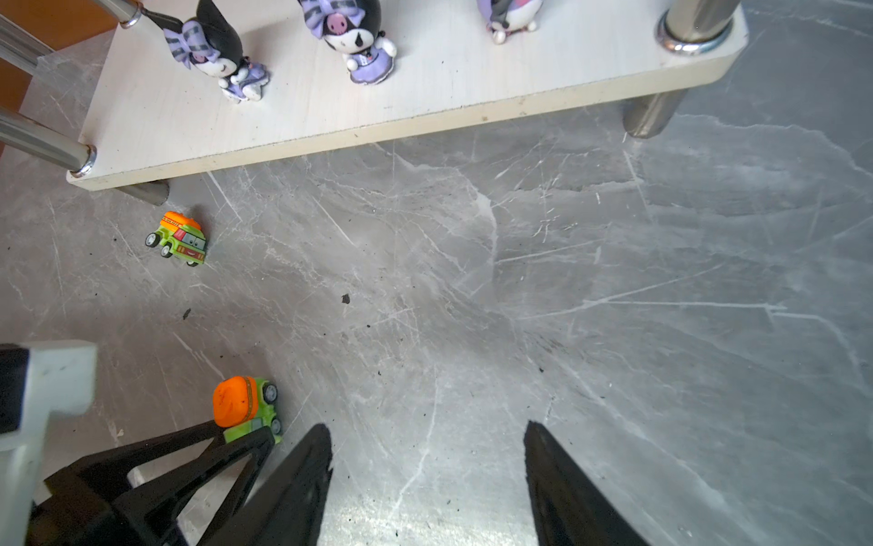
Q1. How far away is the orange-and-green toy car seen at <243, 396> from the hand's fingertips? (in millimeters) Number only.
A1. 177

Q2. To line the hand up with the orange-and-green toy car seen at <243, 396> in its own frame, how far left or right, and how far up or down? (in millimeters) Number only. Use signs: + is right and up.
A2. (-125, -86)

